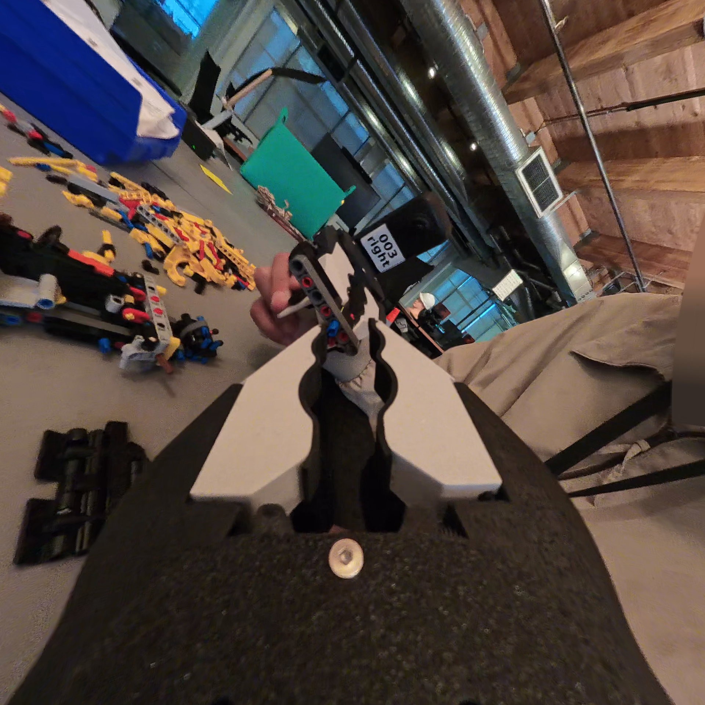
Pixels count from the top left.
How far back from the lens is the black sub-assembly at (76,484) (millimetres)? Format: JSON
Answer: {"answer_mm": 128}
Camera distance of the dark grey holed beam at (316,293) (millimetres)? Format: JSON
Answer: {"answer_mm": 143}
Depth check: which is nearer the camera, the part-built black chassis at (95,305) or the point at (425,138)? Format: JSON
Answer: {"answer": "part-built black chassis at (95,305)"}
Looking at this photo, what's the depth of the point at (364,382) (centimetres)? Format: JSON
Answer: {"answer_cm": 36.6}
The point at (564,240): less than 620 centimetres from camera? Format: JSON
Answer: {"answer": true}
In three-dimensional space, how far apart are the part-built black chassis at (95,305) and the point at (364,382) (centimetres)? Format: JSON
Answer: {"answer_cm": 26.0}
